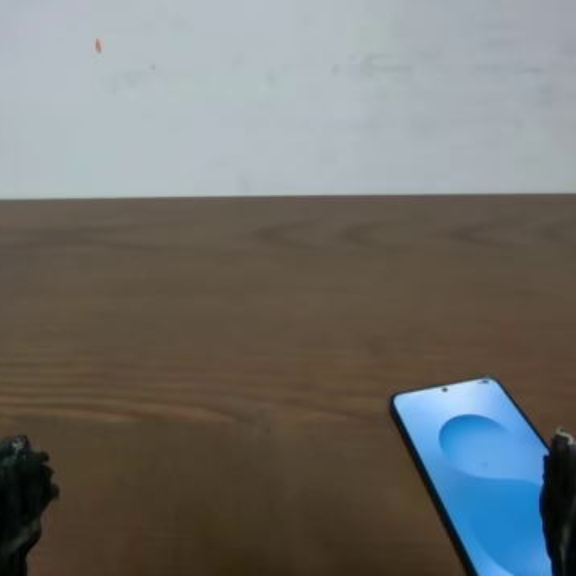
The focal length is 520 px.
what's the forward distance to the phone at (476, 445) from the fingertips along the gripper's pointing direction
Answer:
The phone at (476, 445) is 156 mm ahead.
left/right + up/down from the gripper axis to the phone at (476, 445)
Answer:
Shift 100 mm right and 138 mm down.
